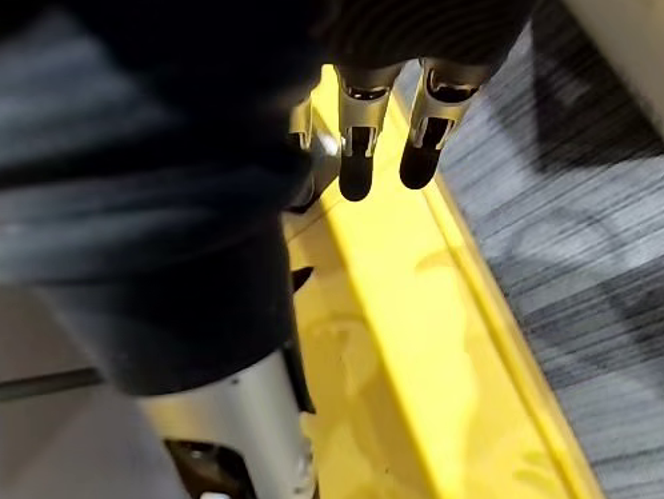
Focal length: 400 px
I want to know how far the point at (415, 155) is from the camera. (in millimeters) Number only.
159
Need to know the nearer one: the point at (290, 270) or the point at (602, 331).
point at (290, 270)
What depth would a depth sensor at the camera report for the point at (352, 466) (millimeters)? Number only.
488
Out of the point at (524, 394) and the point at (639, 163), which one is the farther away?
point at (639, 163)
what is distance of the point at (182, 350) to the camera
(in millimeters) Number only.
66
